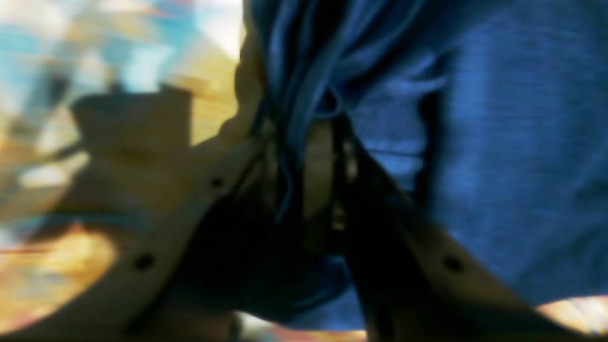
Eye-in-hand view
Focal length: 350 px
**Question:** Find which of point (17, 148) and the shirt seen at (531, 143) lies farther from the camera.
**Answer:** the shirt seen at (531, 143)

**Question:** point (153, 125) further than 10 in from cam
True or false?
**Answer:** false

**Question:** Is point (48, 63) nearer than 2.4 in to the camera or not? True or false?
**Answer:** false

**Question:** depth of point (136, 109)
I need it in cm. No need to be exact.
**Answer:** 12 cm

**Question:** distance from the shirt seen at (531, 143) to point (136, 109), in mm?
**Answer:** 156 mm

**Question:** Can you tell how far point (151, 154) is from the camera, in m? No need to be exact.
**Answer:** 0.13 m

